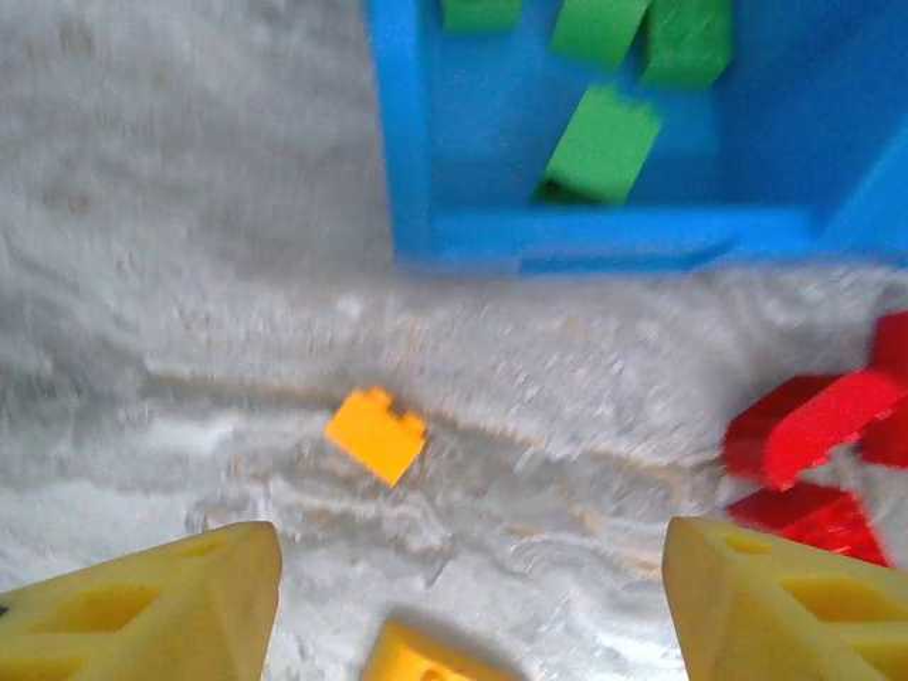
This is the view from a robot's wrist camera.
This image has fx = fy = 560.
(1) Would a robot that believes the orange lego near x=383, y=440 is further left than the green brick near x=688, y=31 in this view be mistaken?
Solution: no
(2) If a tool must reach the green brick near x=688, y=31 from the side facing the orange lego near x=383, y=440, is that left or right, from the camera's view?
Solution: left
